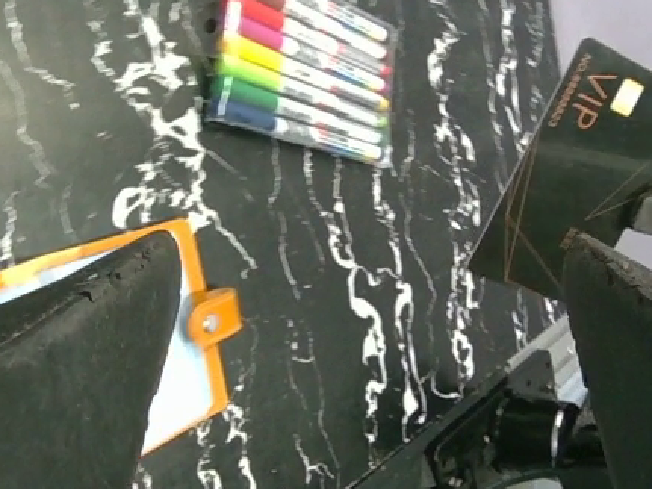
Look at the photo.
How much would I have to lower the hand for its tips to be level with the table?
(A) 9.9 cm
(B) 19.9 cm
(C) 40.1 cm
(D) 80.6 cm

B

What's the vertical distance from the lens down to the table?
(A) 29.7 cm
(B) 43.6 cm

A

